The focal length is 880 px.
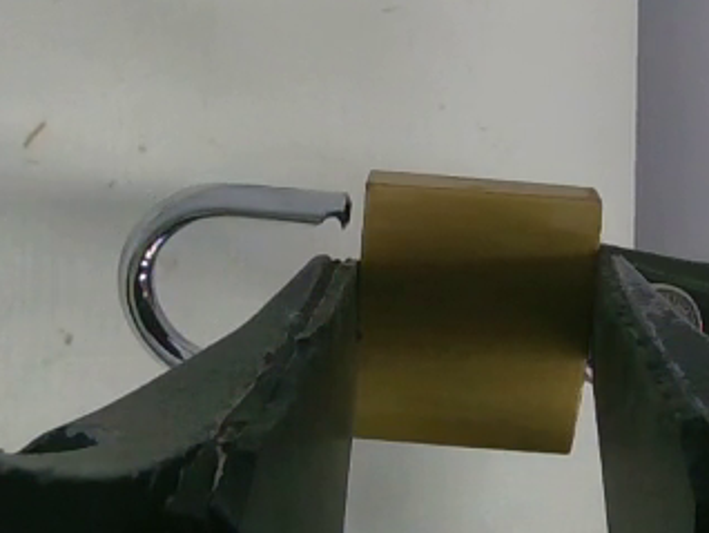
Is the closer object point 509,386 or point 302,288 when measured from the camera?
point 302,288

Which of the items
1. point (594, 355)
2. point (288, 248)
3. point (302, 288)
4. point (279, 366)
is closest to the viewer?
point (279, 366)

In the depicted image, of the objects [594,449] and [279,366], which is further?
[594,449]

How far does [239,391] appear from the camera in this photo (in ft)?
0.302

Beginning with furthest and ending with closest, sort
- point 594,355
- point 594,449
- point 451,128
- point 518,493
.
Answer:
1. point 594,449
2. point 518,493
3. point 451,128
4. point 594,355

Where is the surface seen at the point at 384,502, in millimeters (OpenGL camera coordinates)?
(14, -103, -400)

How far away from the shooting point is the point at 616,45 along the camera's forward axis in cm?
56.7

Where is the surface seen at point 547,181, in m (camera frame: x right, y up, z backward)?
(0.112, 0.049, -0.499)

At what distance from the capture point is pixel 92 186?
27.9 cm

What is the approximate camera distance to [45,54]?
264 mm

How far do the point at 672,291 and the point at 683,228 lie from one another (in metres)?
0.465

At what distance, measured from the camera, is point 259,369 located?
0.098 m

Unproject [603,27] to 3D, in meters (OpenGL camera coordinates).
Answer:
(0.163, 0.157, -0.551)

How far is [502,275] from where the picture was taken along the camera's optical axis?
14.3 centimetres

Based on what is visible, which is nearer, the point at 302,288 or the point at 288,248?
the point at 302,288

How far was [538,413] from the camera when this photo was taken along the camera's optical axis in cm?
15.2

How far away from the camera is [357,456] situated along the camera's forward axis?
384 mm

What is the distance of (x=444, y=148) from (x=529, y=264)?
0.285 meters

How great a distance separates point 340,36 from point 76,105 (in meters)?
0.124

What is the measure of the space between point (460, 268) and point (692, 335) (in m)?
0.048

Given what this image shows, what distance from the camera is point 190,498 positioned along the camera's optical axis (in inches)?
2.70

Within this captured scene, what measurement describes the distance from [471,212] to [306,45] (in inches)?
8.74

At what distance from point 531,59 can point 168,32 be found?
0.814ft
